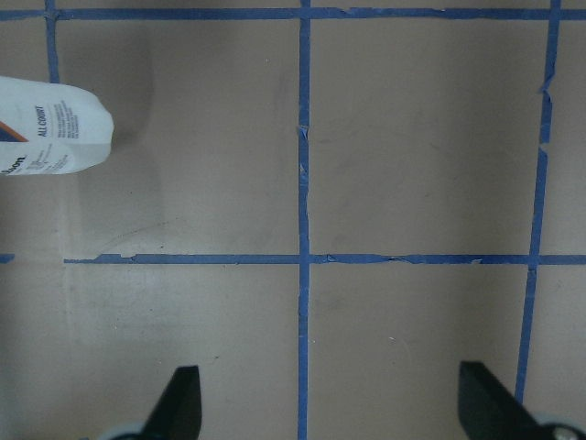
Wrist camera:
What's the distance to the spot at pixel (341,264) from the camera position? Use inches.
The camera sees the spot at pixel (341,264) at a depth of 17.3 inches.
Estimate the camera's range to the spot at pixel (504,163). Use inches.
The camera sees the spot at pixel (504,163) at a depth of 16.6 inches.
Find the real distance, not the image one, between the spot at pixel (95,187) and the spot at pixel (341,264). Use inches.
The actual distance between the spot at pixel (95,187) and the spot at pixel (341,264) is close to 10.3 inches.
